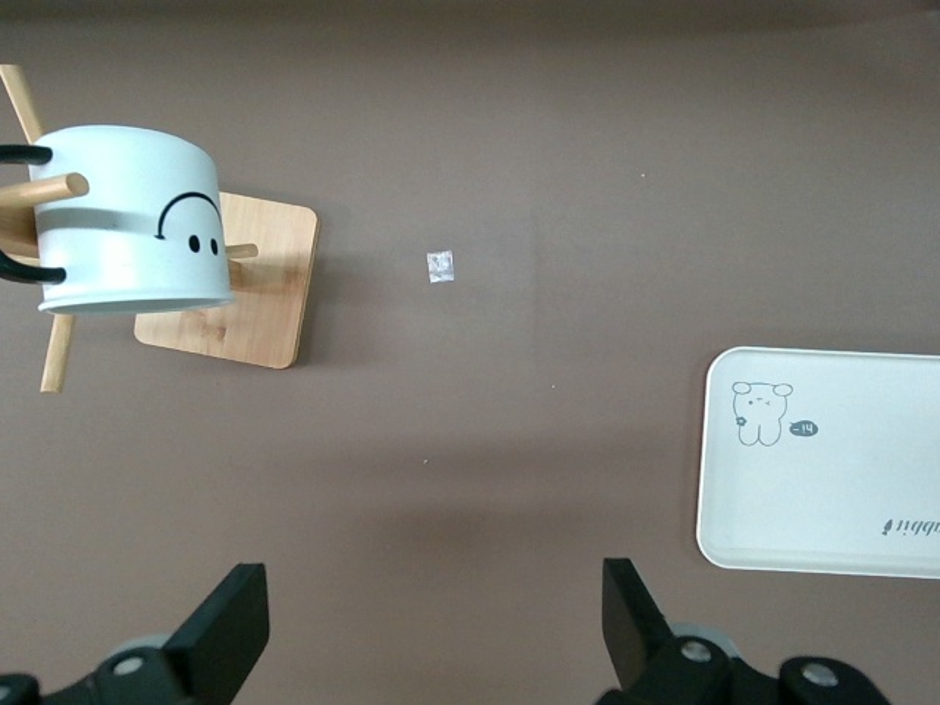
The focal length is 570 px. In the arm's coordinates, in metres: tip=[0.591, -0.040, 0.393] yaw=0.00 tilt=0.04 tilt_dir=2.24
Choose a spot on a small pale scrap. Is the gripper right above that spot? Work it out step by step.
Small pale scrap: at (439, 265)
Going straight down, the gripper lands at: (476, 400)
Error right in the picture ≈ -0.033 m
Error up in the picture ≈ 0.134 m
Picture right, in the arm's axes = (cos(yaw), sin(yaw)) = (cos(0.00), sin(0.00)) = (1.000, 0.000)
Picture up, in the arm's axes = (-sin(yaw), cos(yaw)) = (0.000, 1.000)
Move = error right · picture right + error up · picture up = -0.033 · (1.000, 0.000) + 0.134 · (0.000, 1.000) = (-0.033, 0.134) m
Target = tip + move = (0.591, -0.040) + (-0.033, 0.134) = (0.558, 0.094) m
Distance to move = √((-0.033)² + 0.134²) = 0.138 m
Lined up (within 0.02 m)? 0.138 ≥ 0.02, so no
